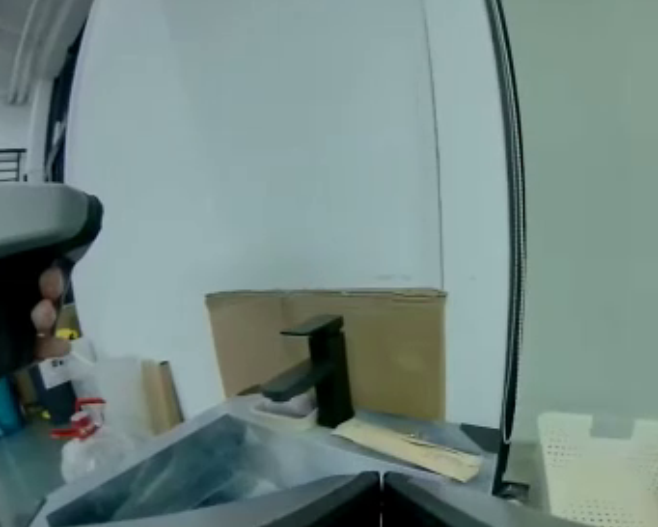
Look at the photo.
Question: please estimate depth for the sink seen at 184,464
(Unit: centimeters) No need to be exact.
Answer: 40cm.

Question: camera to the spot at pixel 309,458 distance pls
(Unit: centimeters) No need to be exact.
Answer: Looks like 38cm.

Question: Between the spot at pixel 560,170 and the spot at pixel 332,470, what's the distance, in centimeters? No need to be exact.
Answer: Roughly 68cm in a straight line.

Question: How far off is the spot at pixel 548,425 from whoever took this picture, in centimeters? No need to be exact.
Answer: Roughly 31cm.

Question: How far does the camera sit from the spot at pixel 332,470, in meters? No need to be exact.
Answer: The camera is 0.35m from the spot at pixel 332,470.

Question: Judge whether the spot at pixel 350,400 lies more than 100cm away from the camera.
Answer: no

